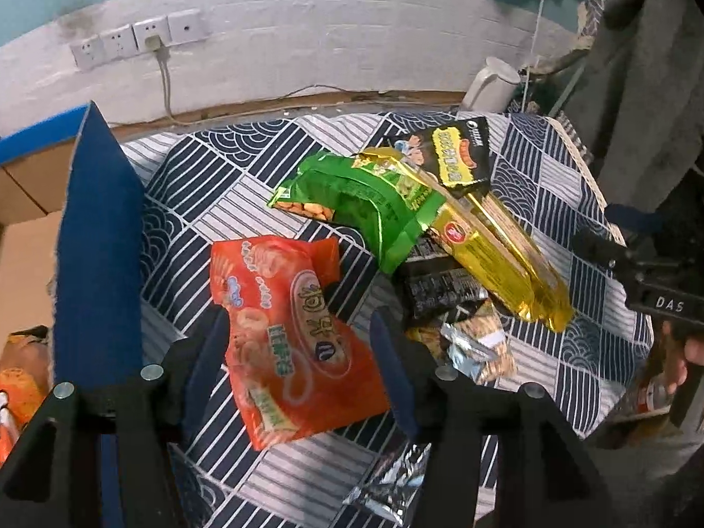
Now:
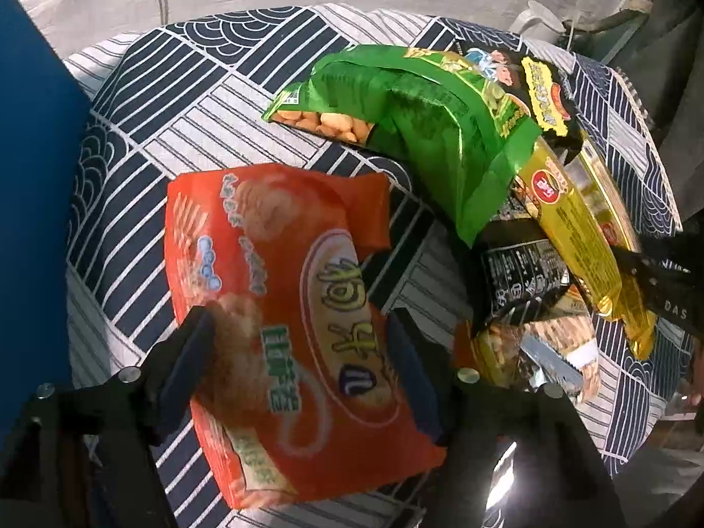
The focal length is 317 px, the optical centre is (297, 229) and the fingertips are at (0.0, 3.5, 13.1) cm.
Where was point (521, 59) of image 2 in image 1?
[433, 134]
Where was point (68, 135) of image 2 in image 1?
[134, 212]
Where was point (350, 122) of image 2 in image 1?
[321, 209]
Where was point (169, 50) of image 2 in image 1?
[200, 154]
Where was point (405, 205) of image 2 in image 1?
[361, 255]
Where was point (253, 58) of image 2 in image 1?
[258, 163]
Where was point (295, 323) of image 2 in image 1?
[288, 322]
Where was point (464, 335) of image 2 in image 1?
[398, 333]
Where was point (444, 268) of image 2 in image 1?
[388, 294]
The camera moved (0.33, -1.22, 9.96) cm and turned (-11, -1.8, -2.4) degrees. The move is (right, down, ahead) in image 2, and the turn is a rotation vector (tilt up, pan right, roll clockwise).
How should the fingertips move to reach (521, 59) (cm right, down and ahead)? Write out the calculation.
Same point in image 1: (433, 134)
Lens distortion: too large to triangulate
Depth ≈ 14.9 cm
Right of the camera ≈ 15.0 cm
Down from the camera ≈ -11.4 cm
From the fingertips = (right, down, depth) − fingertips = (15.0, -11.4, 14.9) − (0.0, 3.5, 13.1) = (15.0, -14.9, 1.8) cm
Between the fingers? no
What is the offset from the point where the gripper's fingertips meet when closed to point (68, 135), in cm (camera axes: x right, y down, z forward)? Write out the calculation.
Same point in image 1: (134, 212)
Lens distortion: too large to triangulate
Depth ≈ 13.7 cm
Right of the camera ≈ -12.8 cm
Down from the camera ≈ -5.3 cm
From the fingertips = (right, down, depth) − fingertips = (-12.8, -5.3, 13.7) − (0.0, 3.5, 13.1) = (-12.8, -8.8, 0.6) cm
Between the fingers? no
